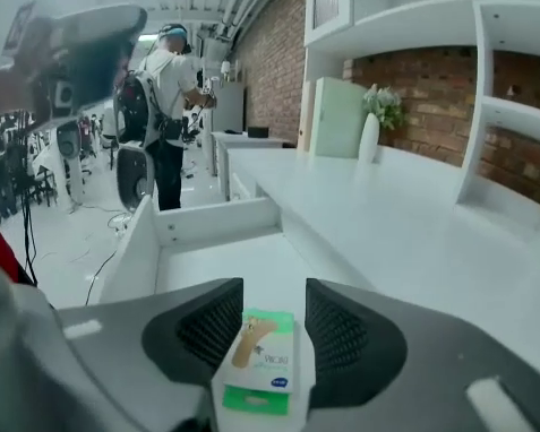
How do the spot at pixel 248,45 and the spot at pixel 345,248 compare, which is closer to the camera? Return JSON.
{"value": "spot at pixel 345,248"}
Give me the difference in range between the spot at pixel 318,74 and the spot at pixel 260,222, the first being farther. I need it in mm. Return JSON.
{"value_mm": 229}
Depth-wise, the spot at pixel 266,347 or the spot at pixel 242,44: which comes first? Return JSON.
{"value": "spot at pixel 266,347"}
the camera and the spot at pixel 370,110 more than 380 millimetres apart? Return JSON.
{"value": true}
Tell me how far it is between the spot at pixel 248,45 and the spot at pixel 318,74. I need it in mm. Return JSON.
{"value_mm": 2536}
